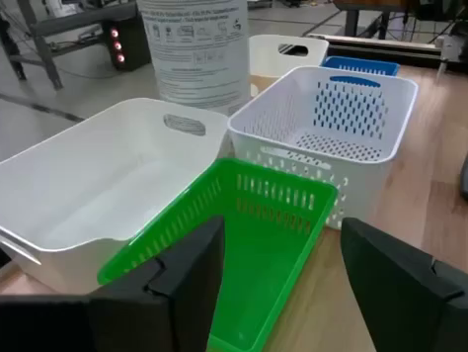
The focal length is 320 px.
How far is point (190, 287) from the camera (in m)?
0.066
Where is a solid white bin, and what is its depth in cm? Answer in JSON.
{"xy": [64, 201], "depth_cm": 31.6}
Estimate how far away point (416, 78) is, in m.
0.591
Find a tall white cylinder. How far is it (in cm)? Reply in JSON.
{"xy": [196, 29], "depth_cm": 29.4}
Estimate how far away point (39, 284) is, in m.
0.265
